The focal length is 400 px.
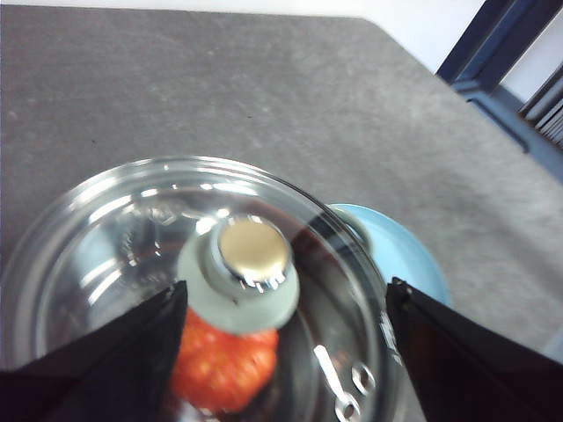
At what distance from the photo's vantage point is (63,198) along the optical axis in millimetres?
254

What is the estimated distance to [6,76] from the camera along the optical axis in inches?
19.04

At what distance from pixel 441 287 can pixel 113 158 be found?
42.0 centimetres

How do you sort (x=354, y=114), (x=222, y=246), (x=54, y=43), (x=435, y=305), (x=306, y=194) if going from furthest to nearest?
1. (x=354, y=114)
2. (x=54, y=43)
3. (x=306, y=194)
4. (x=222, y=246)
5. (x=435, y=305)

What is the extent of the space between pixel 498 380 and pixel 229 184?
0.877ft

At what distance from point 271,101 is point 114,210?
42.6 cm

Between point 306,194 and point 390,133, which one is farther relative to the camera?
point 390,133

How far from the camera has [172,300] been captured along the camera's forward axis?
115 mm

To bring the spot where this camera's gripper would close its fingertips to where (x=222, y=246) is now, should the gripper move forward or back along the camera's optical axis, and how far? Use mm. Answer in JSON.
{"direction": "forward", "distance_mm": 73}

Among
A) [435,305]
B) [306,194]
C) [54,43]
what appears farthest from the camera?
[54,43]

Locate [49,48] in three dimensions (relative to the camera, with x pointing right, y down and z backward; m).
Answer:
(-0.322, -0.220, -0.541)

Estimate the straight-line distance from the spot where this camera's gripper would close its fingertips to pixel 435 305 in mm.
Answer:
47

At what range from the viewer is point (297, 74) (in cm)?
73.8

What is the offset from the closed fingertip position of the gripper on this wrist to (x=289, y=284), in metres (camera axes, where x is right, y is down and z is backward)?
(0.001, 0.015, -0.094)

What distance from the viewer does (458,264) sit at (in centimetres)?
56.2

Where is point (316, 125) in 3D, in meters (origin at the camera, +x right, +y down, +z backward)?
(0.046, -0.142, -0.654)

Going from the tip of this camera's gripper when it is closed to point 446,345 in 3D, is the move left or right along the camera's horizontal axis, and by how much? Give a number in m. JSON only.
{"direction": "right", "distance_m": 0.038}

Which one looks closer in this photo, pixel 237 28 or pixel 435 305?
pixel 435 305

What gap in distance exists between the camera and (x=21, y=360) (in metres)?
0.197

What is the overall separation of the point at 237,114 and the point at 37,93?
25.5 cm

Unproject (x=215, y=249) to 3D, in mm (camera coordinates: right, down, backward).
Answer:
(-38, 19, -206)

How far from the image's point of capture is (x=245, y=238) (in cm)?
21.3

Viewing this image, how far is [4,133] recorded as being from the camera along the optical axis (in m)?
0.433

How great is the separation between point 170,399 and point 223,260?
129 mm

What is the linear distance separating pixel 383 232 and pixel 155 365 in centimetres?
46.6

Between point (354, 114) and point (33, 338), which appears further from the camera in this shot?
point (354, 114)

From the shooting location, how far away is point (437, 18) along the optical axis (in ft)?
3.672
